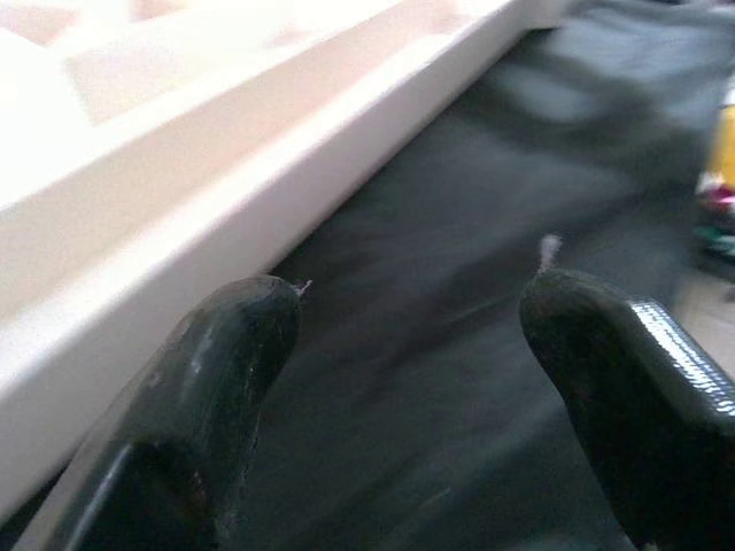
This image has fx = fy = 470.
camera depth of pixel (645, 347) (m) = 0.067
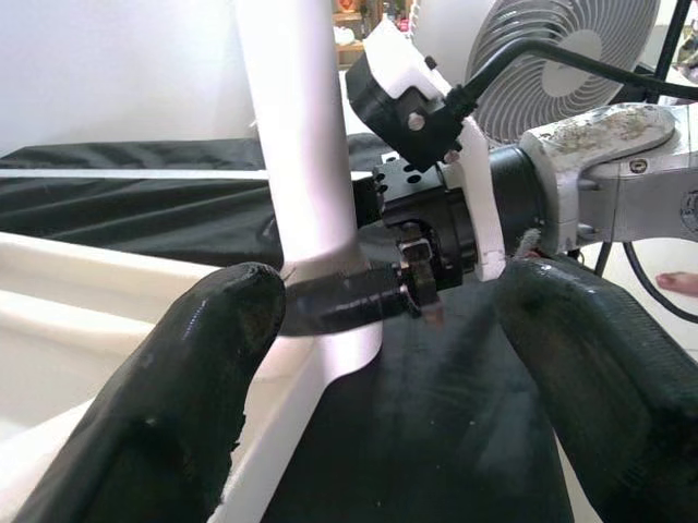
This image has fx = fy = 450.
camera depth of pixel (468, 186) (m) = 0.175
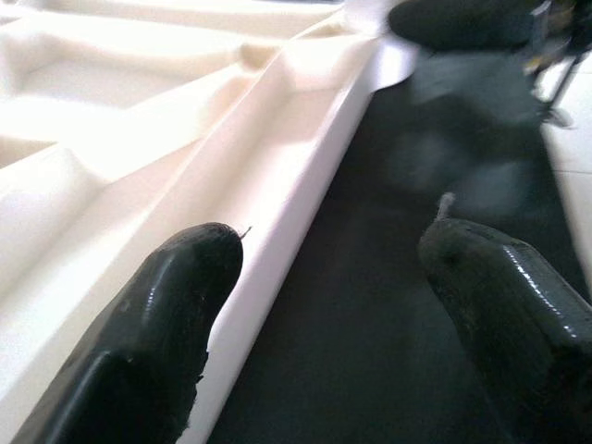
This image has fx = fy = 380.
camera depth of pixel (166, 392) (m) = 0.061
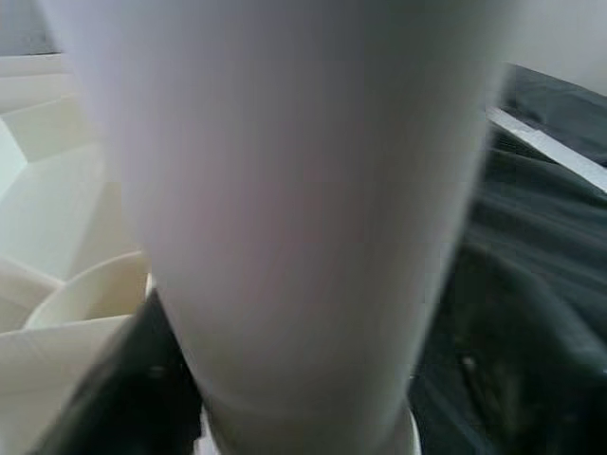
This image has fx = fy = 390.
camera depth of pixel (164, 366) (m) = 0.057
